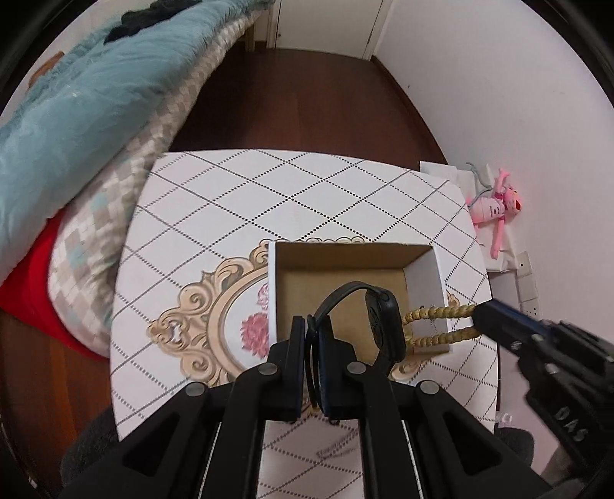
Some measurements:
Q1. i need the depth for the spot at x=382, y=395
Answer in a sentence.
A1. The camera is separated from the spot at x=382, y=395 by 6.3 centimetres.

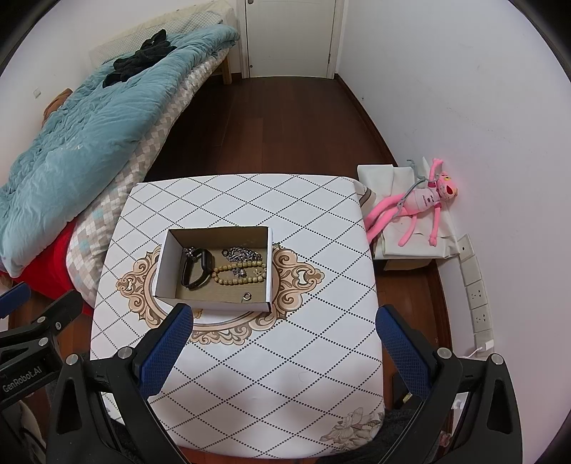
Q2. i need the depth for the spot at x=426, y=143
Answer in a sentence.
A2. The camera is separated from the spot at x=426, y=143 by 73.2 centimetres.

